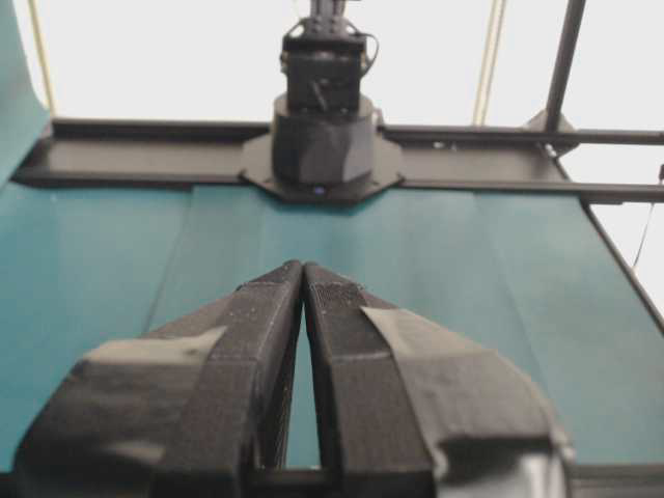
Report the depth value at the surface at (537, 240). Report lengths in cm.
Approximately 65.9 cm.

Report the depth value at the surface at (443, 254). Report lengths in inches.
Close to 24.9 in.

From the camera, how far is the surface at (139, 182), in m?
That's 0.750 m.

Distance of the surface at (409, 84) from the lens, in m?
Roughly 1.070 m from the viewpoint.

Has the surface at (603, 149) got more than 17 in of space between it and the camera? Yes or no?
Yes.

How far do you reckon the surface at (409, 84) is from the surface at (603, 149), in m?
Around 0.335 m, point to point.

